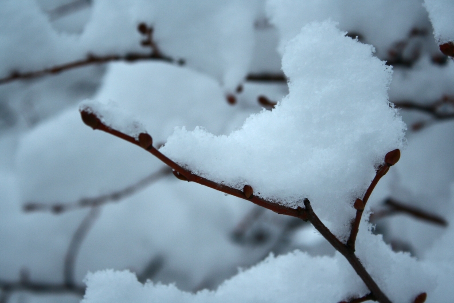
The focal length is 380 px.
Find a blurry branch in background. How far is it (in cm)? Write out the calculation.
Position in the image: (99, 199)
Endpoints: (25, 211), (170, 171)
Size in pixels = sqrt((170 - 25)^2 + (211 - 171)^2) = 150 px
Actual size: about 8.5 cm
Distance from the camera = focal length * actual size / size in pixels = 380 * 8.5 / 150 = 21.5 cm
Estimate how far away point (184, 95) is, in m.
0.20
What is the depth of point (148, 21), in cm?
14.8
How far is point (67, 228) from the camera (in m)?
0.24
